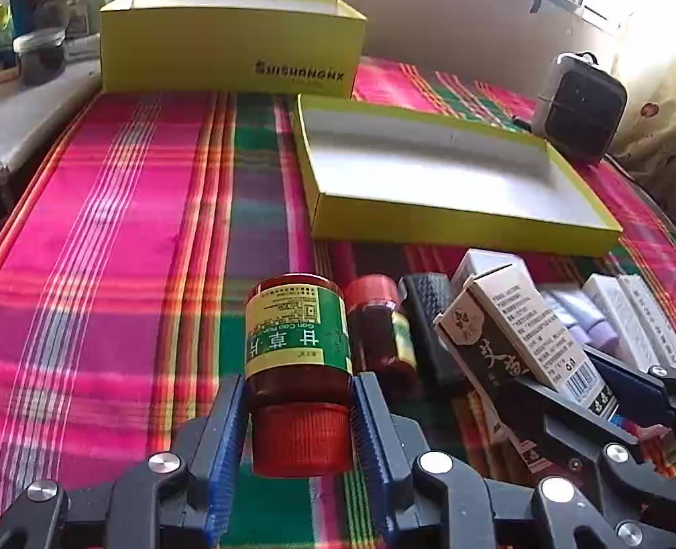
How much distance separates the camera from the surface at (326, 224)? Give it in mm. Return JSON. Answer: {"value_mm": 247}
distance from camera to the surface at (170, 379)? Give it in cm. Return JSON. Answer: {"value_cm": 17.2}
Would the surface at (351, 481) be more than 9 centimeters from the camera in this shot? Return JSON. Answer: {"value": true}
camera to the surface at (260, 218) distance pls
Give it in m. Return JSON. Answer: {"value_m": 0.259}
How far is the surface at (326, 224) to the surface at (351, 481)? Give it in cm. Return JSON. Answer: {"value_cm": 14.8}
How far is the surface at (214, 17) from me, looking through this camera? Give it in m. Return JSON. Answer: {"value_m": 0.328}
